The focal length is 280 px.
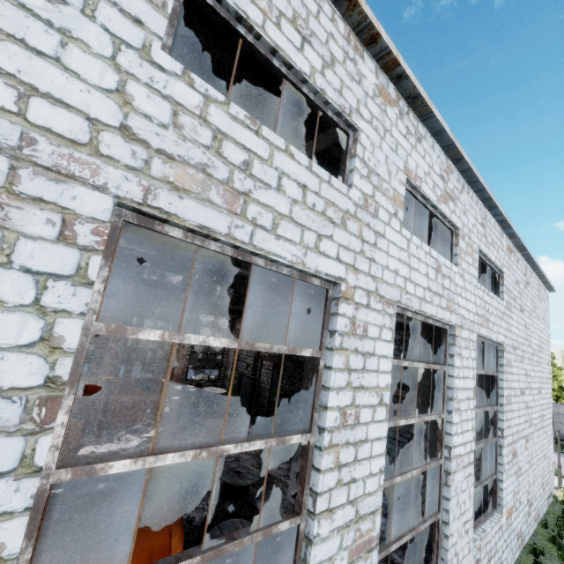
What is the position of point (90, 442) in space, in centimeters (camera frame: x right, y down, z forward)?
(-820, 688, 1207)

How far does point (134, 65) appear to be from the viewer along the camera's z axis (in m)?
2.38

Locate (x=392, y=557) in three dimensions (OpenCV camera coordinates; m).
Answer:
(3.15, 7.85, 8.04)

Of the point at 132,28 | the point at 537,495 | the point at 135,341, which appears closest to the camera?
the point at 132,28

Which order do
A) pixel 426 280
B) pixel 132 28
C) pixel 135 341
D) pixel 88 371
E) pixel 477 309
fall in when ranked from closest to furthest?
pixel 132 28
pixel 426 280
pixel 477 309
pixel 88 371
pixel 135 341

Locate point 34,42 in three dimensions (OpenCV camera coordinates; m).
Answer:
(-1.72, -1.67, 1.97)

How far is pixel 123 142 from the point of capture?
230cm

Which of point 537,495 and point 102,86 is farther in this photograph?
point 537,495

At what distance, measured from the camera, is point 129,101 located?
2.34 metres

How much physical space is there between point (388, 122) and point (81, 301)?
5.52 metres

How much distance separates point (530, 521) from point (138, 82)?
17800 millimetres

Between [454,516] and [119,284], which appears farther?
[119,284]

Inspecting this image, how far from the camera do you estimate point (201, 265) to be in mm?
21547

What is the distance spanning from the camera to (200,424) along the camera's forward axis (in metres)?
16.1

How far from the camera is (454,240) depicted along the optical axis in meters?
7.32

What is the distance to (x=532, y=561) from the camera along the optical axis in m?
9.41

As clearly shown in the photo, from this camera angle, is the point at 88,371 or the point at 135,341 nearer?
the point at 88,371

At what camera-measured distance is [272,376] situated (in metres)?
18.9

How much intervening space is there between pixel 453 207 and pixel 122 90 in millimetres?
7418

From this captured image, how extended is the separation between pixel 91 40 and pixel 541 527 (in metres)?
19.5

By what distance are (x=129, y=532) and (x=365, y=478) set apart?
4.26 metres

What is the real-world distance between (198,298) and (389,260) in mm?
17832

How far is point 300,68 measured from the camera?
370 centimetres
